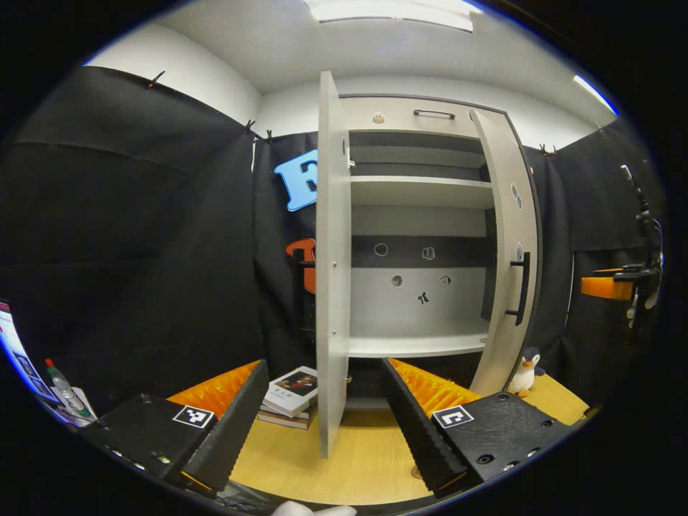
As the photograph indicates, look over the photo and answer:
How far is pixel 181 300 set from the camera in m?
0.645

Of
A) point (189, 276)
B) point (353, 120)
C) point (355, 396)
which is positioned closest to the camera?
point (353, 120)

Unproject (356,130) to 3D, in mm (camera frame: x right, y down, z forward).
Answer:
(33, -337, 462)

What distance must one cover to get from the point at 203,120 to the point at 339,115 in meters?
0.730

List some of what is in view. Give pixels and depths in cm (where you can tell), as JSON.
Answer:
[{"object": "cabinet", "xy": [419, 215], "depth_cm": 70.3}, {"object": "wooden worktop", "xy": [355, 459]}, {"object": "white book", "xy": [297, 388], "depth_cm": 62.8}]

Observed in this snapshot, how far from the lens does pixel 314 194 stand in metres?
1.018

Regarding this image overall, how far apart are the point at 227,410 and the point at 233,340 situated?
0.941 meters

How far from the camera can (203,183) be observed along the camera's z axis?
71.8 cm

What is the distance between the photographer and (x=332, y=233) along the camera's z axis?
262 mm

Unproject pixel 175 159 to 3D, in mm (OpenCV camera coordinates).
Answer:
(-583, -402, 582)

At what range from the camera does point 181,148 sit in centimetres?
59.1

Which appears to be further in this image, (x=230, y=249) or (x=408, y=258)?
(x=230, y=249)

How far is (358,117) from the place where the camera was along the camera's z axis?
0.459 m

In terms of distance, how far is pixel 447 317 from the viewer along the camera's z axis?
2.320ft

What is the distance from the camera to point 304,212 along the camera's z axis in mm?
1031

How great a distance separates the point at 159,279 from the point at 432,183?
33.09 inches

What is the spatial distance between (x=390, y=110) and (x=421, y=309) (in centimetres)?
67.5

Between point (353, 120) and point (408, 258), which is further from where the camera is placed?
point (408, 258)
